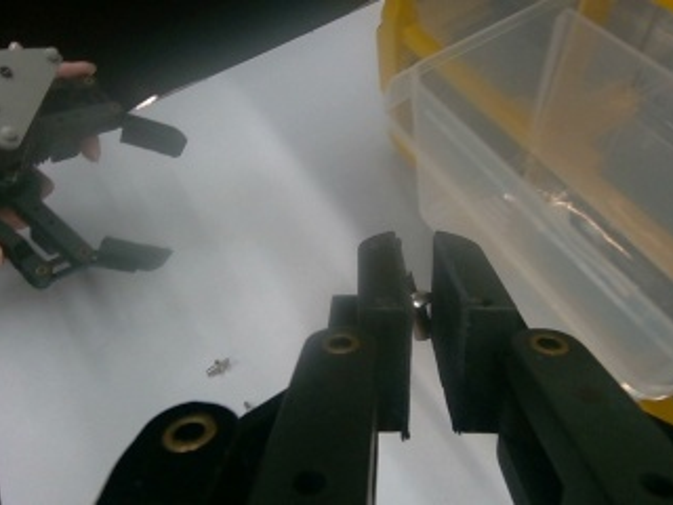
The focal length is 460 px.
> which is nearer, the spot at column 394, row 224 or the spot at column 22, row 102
the spot at column 22, row 102
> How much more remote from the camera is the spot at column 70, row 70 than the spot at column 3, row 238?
4.0 centimeters
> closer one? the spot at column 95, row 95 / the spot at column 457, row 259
the spot at column 457, row 259
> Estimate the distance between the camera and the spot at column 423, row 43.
27.8 centimeters
